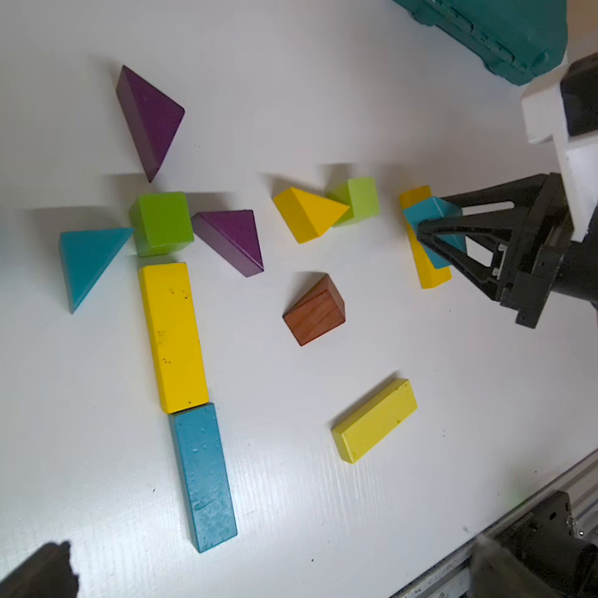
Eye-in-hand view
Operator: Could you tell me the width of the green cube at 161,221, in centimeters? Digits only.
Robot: 3.4
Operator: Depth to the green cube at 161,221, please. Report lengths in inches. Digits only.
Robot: 9.7
